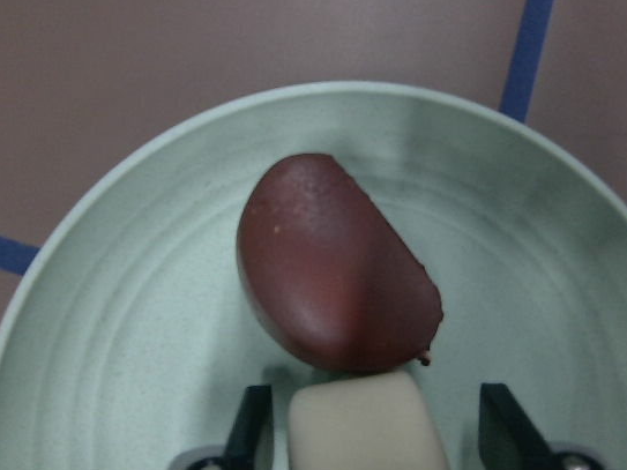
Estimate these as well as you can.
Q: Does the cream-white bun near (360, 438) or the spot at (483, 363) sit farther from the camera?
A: the spot at (483, 363)
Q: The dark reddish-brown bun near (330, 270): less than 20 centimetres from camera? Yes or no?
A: yes
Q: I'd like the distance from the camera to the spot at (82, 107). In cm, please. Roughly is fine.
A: 18 centimetres
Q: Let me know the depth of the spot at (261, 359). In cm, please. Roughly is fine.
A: 17 centimetres
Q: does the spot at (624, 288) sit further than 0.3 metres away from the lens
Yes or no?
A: no
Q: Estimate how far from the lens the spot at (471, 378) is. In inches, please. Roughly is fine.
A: 7 inches
